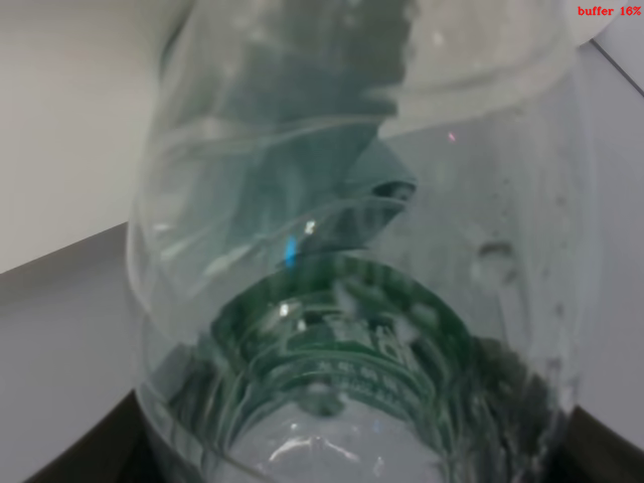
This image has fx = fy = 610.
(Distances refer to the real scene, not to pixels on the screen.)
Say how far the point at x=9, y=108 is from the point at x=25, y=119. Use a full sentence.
The distance separating the point at x=9, y=108 and the point at x=25, y=119 is roughly 0.009m.

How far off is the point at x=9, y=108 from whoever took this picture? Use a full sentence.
In this image, the depth of the point at x=9, y=108 is roughly 0.222m.

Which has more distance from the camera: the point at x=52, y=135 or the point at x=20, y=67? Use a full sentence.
Of the point at x=20, y=67 and the point at x=52, y=135, the more distant from the viewpoint is the point at x=52, y=135.

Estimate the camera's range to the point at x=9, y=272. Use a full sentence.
The distance between the camera and the point at x=9, y=272 comes out to 0.333m.

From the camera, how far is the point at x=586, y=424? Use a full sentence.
Judging by eye, the point at x=586, y=424 is 0.092m from the camera.

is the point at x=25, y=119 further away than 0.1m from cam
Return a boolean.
True

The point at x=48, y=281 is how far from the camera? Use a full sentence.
The camera is separated from the point at x=48, y=281 by 0.341m.

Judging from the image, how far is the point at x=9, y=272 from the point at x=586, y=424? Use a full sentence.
The actual distance between the point at x=9, y=272 and the point at x=586, y=424 is close to 0.319m.

